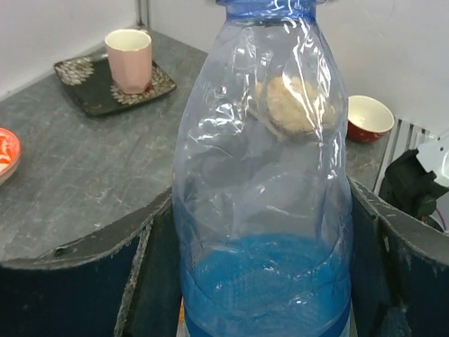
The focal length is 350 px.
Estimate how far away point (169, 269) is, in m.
0.107
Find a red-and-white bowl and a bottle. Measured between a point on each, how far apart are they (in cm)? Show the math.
Red-and-white bowl: pixel (370, 116), depth: about 78.9 cm
Bottle: pixel (261, 195), depth: about 9.5 cm
Gap across the image: about 23.2 cm
Depth gap = 78.9 - 9.5 = 69.4 cm
Distance = sqrt(gap across the image^2 + depth gap^2) = sqrt(23.2^2 + 69.4^2) = 73.2 cm
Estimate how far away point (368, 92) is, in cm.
85.5
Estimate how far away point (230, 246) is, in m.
0.096
